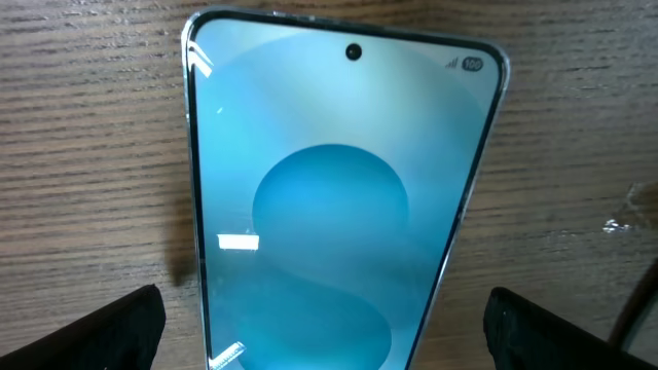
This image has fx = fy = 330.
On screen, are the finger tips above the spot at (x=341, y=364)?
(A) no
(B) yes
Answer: (B)
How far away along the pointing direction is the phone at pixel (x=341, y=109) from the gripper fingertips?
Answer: 0.6 centimeters
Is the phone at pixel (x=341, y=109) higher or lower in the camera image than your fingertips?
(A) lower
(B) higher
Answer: (B)
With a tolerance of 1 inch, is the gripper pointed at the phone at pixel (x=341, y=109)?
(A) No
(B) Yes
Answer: (A)
